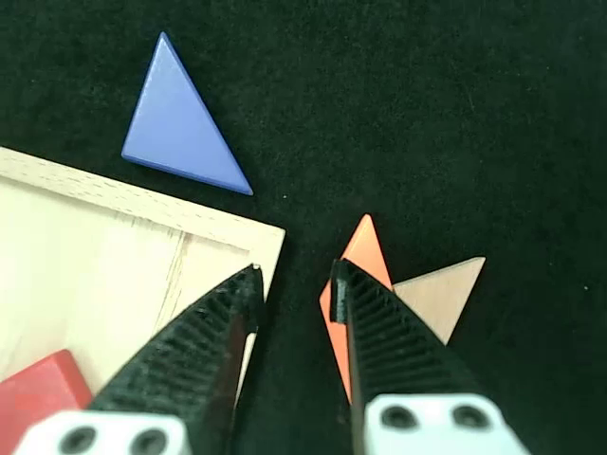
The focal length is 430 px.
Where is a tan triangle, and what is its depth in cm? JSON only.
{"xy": [441, 295], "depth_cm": 14.7}
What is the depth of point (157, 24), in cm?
16.2
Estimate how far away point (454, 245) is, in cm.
15.6
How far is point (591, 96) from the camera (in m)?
0.163
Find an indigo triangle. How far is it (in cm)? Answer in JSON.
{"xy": [181, 124], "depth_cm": 15.2}
